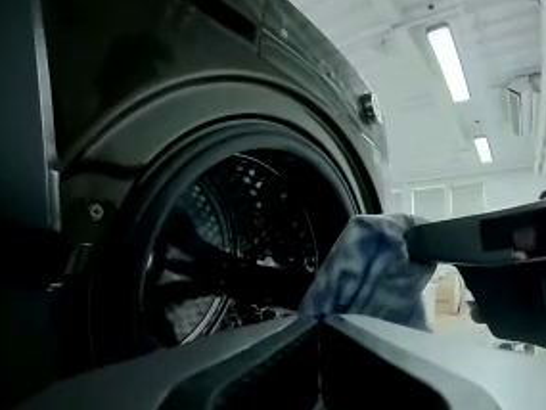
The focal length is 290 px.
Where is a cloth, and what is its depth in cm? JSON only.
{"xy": [370, 269], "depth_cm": 19.6}
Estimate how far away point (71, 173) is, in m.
0.15
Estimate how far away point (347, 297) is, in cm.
19.6
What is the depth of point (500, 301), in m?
0.16
